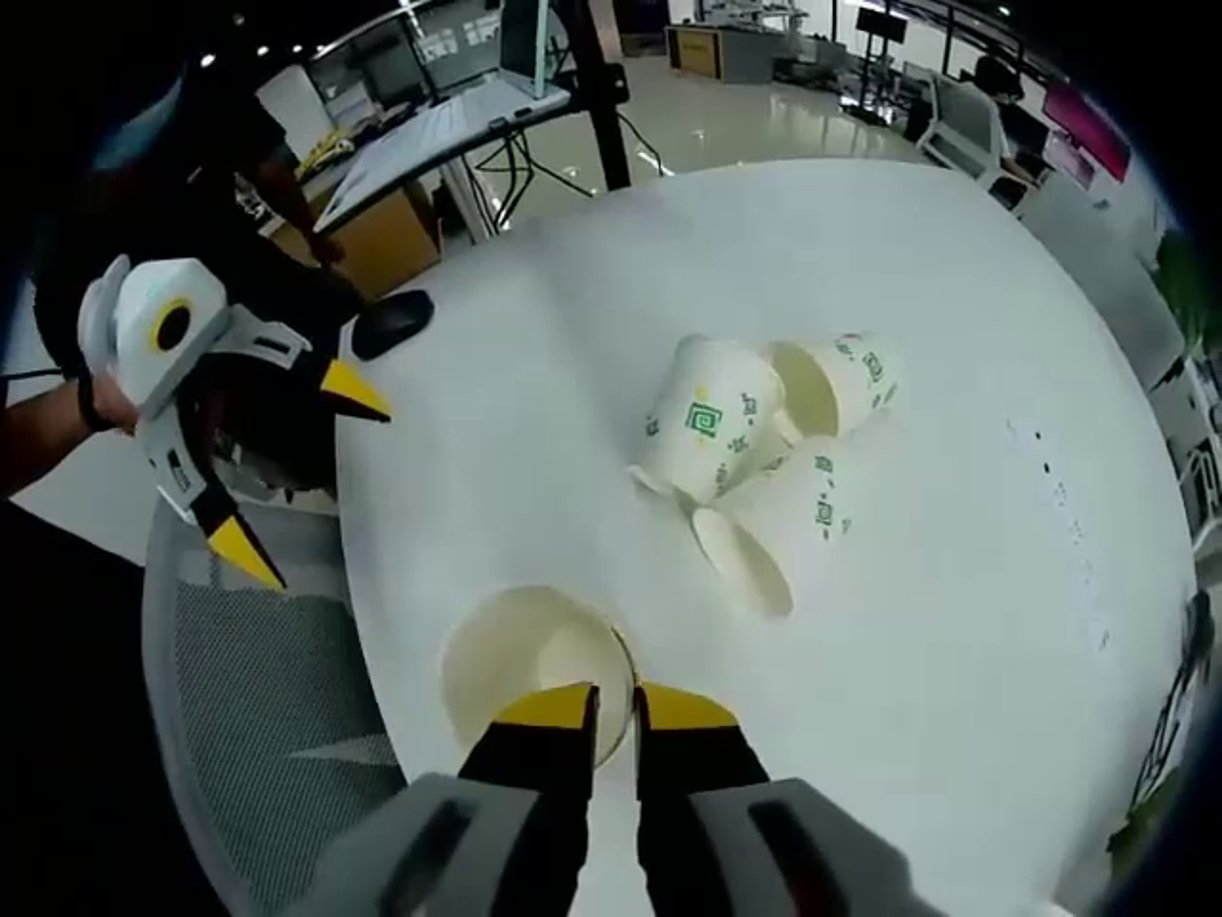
Query: Which image half, left or right, should the arm drop a lid in so it is on the other side from the black mouse?
Result: Right
Query: If the robot pushed the black mouse sideways toward the cup, would it push to the right or left, as seen by the camera?
Result: Right
Query: If the arm drove the camera straight at either of the cup or the black mouse at the same speed, which would leave more time to stop before impact?
Result: The black mouse
